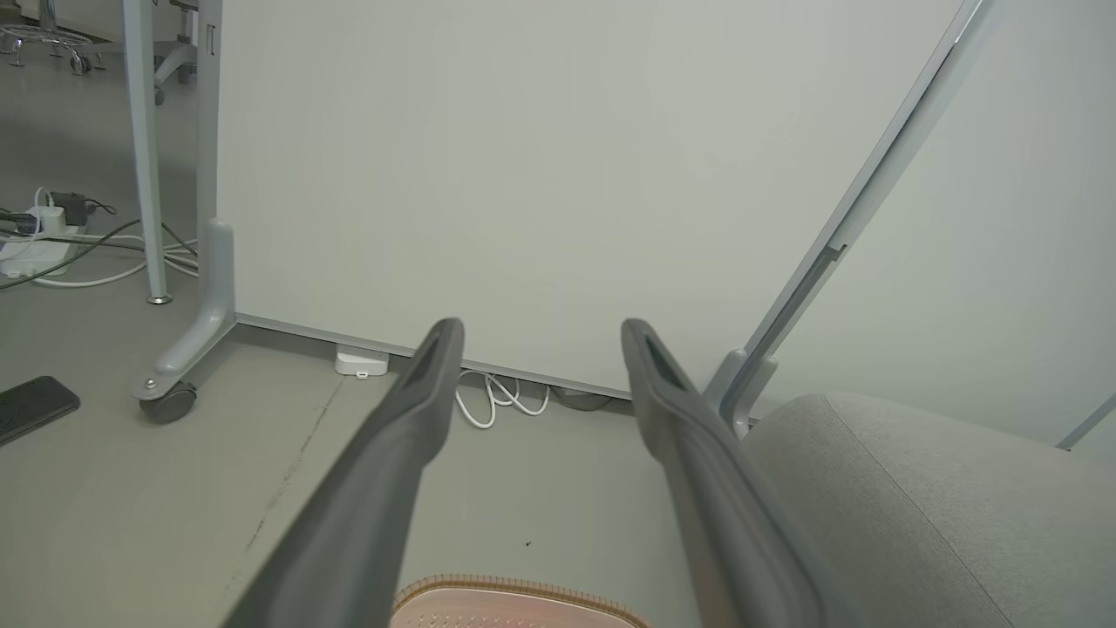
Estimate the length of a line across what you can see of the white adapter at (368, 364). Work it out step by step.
Actual size ≈ 9.1 cm
Edge pixels: (336, 358), (387, 368)
Size in pixels = sqrt((387 - 336)^2 + (368 - 358)^2) = 52 px
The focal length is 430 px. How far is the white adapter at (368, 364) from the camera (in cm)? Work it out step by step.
Distance from the camera = focal length * actual size / size in pixels = 430 * 9.1 / 52 = 75.2 cm
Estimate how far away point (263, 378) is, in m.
0.710
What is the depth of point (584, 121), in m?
0.617
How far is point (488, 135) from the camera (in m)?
0.614
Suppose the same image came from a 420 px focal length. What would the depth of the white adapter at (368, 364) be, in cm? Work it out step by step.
Distance from the camera = focal length * actual size / size in pixels = 420 * 9.1 / 52 = 73.5 cm
